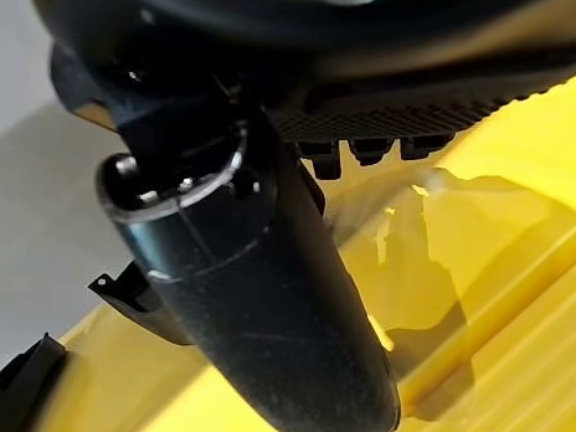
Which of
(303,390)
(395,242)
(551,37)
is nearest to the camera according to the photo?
(551,37)

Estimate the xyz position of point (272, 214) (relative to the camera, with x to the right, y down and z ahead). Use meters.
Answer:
(-0.003, 0.000, 0.062)

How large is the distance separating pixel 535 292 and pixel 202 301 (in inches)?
4.25

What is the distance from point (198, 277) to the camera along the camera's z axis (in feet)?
0.208

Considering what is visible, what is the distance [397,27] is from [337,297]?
0.046 m

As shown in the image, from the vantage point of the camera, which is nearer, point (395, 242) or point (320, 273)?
point (320, 273)

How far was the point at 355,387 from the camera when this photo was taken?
0.247 feet

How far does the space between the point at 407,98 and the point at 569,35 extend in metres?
0.024

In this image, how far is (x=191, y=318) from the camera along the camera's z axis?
0.068m

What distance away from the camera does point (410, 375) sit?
116 millimetres

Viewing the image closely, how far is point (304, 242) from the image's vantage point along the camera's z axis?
67mm

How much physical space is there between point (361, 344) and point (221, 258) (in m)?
0.035

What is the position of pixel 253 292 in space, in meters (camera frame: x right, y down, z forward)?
(-0.006, 0.013, 0.065)

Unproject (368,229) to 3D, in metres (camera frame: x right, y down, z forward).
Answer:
(0.045, 0.007, 0.205)

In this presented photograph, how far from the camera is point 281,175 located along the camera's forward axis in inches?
2.45

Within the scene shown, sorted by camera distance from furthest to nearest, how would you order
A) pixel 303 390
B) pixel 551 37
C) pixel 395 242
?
pixel 395 242 > pixel 303 390 > pixel 551 37

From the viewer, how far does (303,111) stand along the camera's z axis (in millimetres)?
66

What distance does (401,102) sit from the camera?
0.064 meters

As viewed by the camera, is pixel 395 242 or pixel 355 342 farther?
pixel 395 242

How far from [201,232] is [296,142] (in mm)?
31

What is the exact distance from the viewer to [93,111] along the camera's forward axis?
6.6 cm

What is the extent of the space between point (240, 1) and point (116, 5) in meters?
0.016
